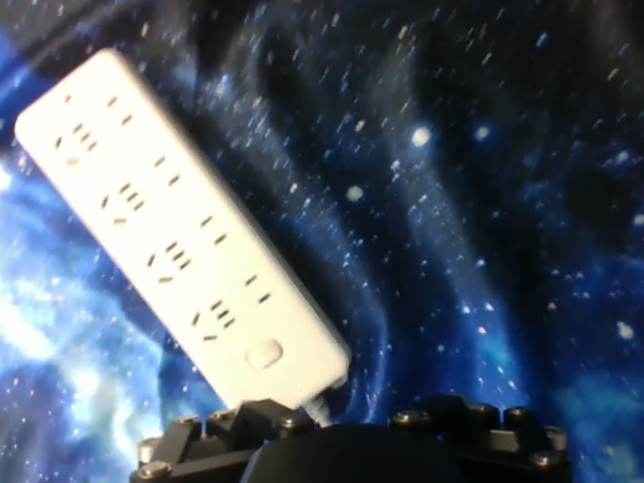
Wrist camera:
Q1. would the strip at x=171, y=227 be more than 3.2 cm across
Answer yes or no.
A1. Yes

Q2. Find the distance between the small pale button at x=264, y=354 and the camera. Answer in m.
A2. Looks like 0.347 m.

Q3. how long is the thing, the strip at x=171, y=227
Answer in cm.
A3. I make the strip at x=171, y=227 about 22.7 cm.

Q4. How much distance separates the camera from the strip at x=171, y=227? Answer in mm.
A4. Estimated at 344 mm.

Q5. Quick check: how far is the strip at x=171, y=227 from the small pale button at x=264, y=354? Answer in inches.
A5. Approximately 3.5 in.

